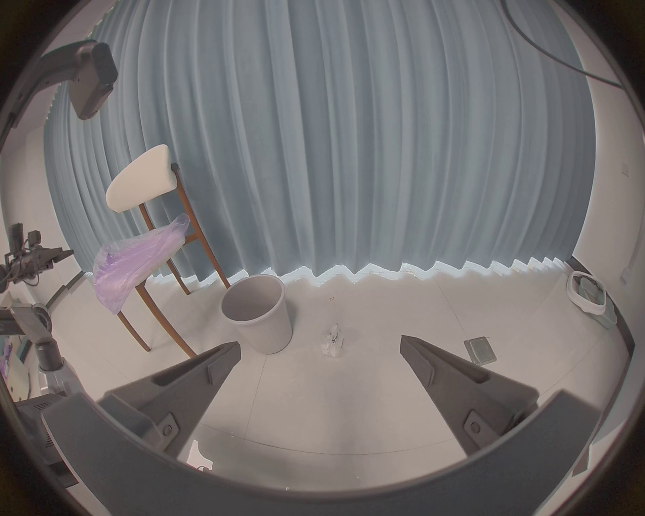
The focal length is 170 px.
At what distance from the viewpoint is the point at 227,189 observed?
2.343 feet

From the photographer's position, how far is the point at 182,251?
879mm

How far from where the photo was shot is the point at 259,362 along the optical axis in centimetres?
54.2

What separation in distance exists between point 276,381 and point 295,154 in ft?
2.68

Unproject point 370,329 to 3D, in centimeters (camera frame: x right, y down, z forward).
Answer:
(19.2, 27.8, 64.9)

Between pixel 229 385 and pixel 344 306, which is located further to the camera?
pixel 344 306

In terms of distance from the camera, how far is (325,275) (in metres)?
0.93

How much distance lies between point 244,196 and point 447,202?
0.96 meters

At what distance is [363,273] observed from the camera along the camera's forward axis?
3.041 ft

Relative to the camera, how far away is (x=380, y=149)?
58.3cm

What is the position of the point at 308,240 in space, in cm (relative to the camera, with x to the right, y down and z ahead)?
(-6.2, -8.9, 84.7)

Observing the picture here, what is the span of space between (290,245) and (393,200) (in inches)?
21.48

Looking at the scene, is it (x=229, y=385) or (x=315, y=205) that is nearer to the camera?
(x=229, y=385)

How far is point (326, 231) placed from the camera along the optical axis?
82.7 centimetres

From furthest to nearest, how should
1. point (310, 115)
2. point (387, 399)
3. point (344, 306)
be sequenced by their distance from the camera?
point (344, 306), point (310, 115), point (387, 399)

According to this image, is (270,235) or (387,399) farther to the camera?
(270,235)

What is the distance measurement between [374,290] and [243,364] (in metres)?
0.65

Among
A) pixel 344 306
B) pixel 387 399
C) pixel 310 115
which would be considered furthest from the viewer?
pixel 344 306

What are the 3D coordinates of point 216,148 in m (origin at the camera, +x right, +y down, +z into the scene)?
(-0.460, -0.480, 0.607)

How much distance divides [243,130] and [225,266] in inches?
26.42

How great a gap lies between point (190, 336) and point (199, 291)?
31.7cm

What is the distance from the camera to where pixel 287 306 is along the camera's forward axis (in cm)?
77.0

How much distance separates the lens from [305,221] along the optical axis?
78.9 cm
